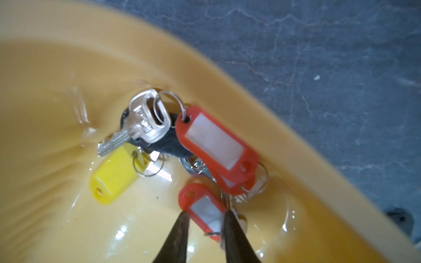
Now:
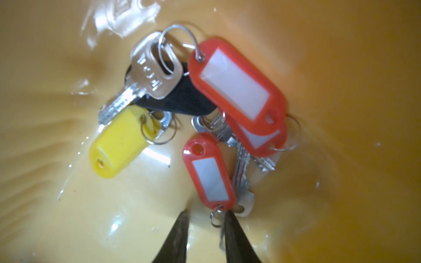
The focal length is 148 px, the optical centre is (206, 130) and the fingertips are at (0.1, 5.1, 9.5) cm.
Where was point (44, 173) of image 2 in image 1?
[49, 207]
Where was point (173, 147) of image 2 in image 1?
[161, 177]
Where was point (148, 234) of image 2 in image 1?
[141, 254]
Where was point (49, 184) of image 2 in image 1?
[52, 215]
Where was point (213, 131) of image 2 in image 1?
[196, 168]
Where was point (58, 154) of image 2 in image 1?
[62, 190]
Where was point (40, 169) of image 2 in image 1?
[45, 205]
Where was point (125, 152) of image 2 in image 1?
[120, 183]
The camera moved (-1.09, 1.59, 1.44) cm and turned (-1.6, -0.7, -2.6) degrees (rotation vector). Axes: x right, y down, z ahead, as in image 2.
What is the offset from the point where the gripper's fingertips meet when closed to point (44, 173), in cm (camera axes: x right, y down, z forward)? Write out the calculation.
In image 1: (49, 207)
Lens distortion: small, but non-square pixels can throw off triangulation
Depth ≈ 8.3 cm
Right of the camera = (x - centre x) * depth / focal length = (44 - 206) * 8.3 / 148 = -9.1 cm
Down from the camera = (y - centre y) * depth / focal length = (173 - 130) * 8.3 / 148 = 2.4 cm
Offset = (right, down, depth) - fingertips = (-9.1, 2.4, 8.3) - (0.1, 5.1, 9.5) = (-9.2, -2.7, -1.2) cm
Is that point where the fingertips would close? no
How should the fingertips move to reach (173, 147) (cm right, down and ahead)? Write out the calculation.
In image 1: (161, 177)
Lens distortion: small, but non-square pixels can throw off triangulation
Depth ≈ 8.6 cm
Right of the camera = (x - centre x) * depth / focal length = (173 - 206) * 8.6 / 148 = -1.9 cm
Down from the camera = (y - centre y) * depth / focal length = (147 - 130) * 8.6 / 148 = 1.0 cm
Offset = (right, down, depth) - fingertips = (-1.9, 1.0, 8.6) - (0.1, 5.1, 9.5) = (-2.0, -4.1, -0.9) cm
Is that point where the fingertips would close? no
